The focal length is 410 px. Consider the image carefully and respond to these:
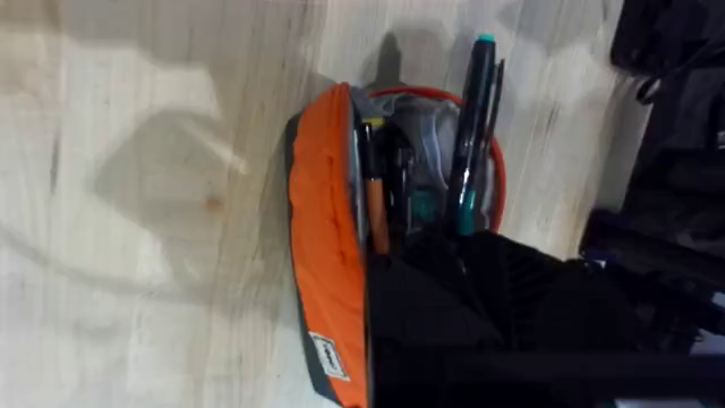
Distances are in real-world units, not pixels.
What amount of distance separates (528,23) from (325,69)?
0.16 meters

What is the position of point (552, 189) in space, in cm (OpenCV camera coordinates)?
(16.6, -1.6, 35.6)

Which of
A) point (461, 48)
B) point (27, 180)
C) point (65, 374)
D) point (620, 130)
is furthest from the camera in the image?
point (620, 130)

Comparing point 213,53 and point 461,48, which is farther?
point 461,48

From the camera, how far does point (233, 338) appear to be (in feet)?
0.93

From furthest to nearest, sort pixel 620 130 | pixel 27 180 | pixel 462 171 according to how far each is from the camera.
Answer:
pixel 620 130
pixel 27 180
pixel 462 171

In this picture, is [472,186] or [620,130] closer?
[472,186]

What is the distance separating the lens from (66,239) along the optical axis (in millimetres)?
234

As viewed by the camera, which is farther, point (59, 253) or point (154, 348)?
point (154, 348)

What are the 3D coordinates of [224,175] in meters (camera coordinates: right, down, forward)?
(-0.084, -0.021, 0.257)

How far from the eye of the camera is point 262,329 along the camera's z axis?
0.950 feet

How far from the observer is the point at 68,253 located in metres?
0.24

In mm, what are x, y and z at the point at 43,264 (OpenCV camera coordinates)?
(-178, 32, 233)

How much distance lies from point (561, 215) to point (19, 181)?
39.0 cm

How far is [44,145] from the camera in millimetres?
221

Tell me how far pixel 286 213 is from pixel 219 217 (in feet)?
0.14

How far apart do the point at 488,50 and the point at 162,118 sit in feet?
0.59

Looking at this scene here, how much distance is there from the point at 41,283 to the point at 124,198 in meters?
0.07

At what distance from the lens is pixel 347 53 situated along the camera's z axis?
0.27 m

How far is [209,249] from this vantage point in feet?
0.87

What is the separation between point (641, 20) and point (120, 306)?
0.44 m

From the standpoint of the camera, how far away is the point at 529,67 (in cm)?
31.9

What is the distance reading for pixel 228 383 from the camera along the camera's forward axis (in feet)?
0.95
